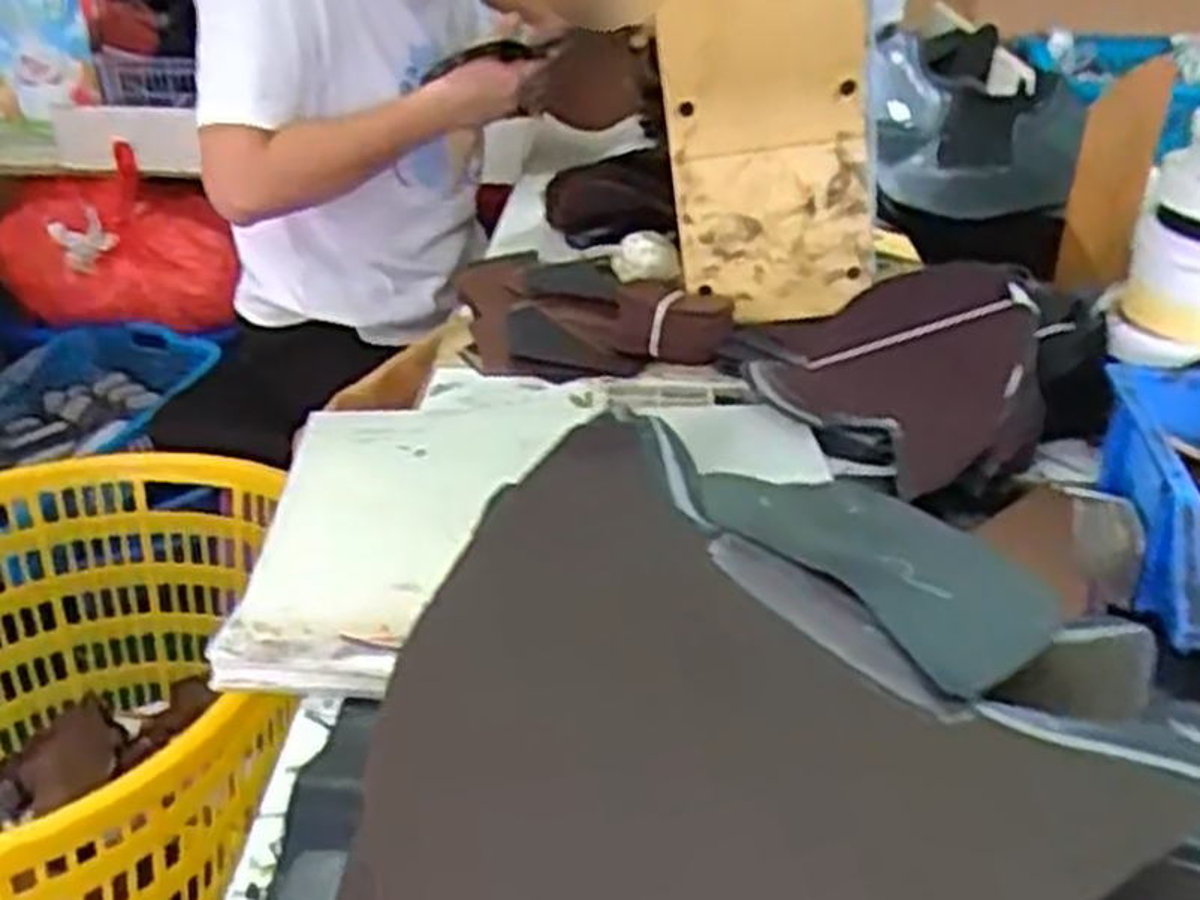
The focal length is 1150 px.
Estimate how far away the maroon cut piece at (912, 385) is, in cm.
72.0
